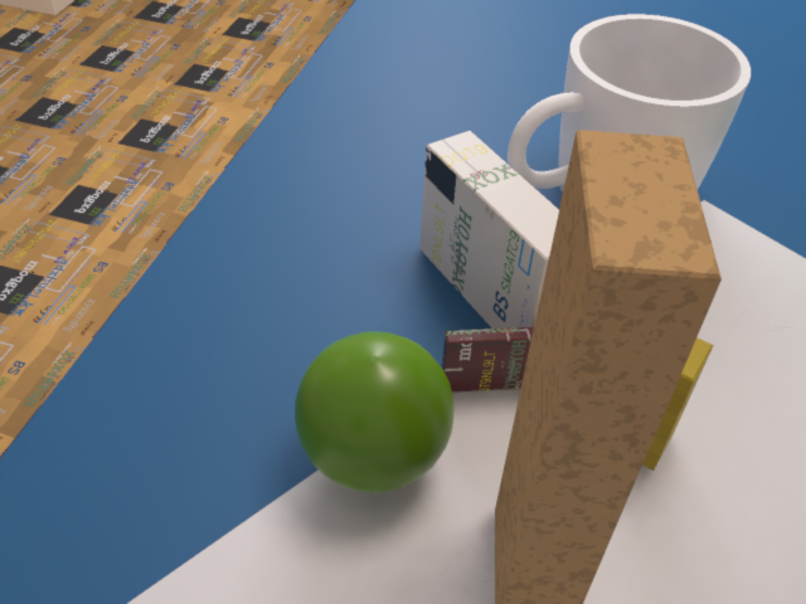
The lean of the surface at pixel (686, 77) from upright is 4 degrees.
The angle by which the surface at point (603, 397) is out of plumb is 0 degrees.
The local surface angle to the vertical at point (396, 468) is 9 degrees.
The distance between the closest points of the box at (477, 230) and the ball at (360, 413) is 5.8cm.
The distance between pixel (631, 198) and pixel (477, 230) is 20.8cm.
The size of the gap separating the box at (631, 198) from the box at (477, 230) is 8.3cm.
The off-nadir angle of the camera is 44 degrees.
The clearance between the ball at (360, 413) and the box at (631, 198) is 2.5cm.
